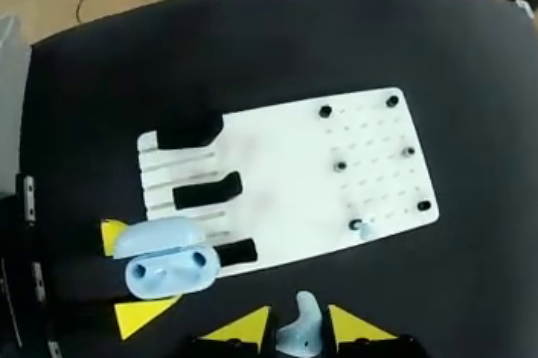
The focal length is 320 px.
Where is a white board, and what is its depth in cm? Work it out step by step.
Position in the image: (285, 175)
Opposite edges: (267, 108), (304, 258)
Apparent size = √((304 - 267)² + (258 - 108)²) = 154 px
Real size ≈ 15.8 cm
Depth = focal length · real size / apparent size = 320 · 15.8 / 154 = 32.8 cm
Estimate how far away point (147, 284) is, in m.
0.15
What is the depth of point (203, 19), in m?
0.34
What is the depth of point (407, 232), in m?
0.34
